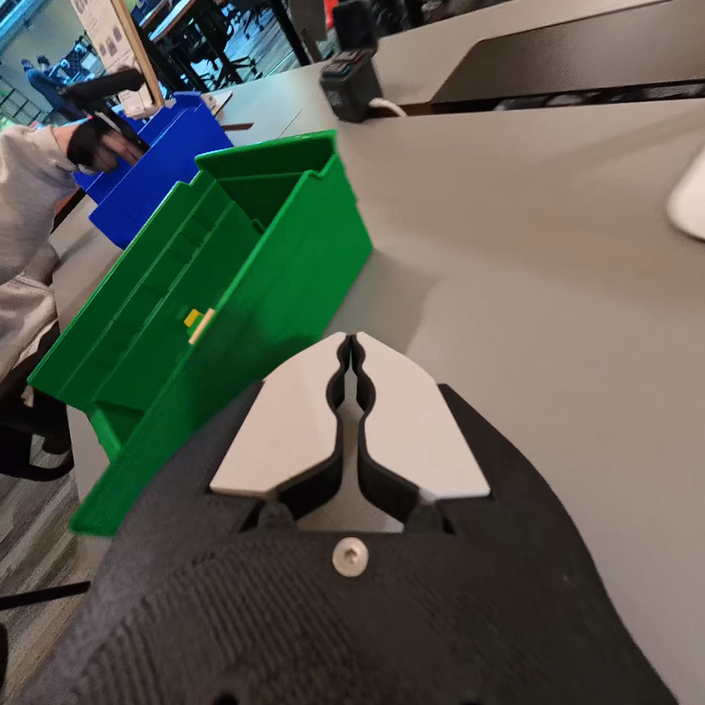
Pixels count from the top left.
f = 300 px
**Compare the depth of the bare grey counter at column 515, row 248 and the point at column 658, row 534; which is closer to the camera?**
the point at column 658, row 534

**How far does the point at column 469, row 177 lie from the point of view of this shot?**
0.264 meters

**Next, the distance between the point at column 658, row 534 and the bare grey counter at column 515, row 248.**
0.177 meters

**Tell me how far into the scene the point at column 217, row 23 sits, measured from the camera.**
3.055 meters

**Going by depth from the camera, is the point at column 596, row 304 the nearer one relative to the point at column 610, row 72? Answer yes or no.**
yes

**What's the range from the camera to the point at column 13, row 571?**
1.600 meters

**Work out how far the point at column 208, row 351 is from the camera's viewpoint.**
0.178 meters

